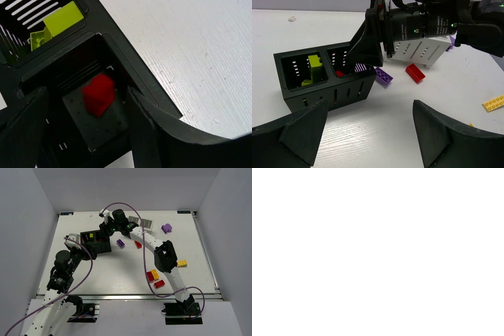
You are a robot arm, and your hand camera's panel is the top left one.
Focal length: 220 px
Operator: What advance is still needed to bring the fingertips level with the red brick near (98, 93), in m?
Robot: Roughly 0.06 m.
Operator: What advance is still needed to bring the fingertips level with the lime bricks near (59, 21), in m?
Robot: Roughly 0.07 m.
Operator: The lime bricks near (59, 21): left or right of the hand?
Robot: Left.
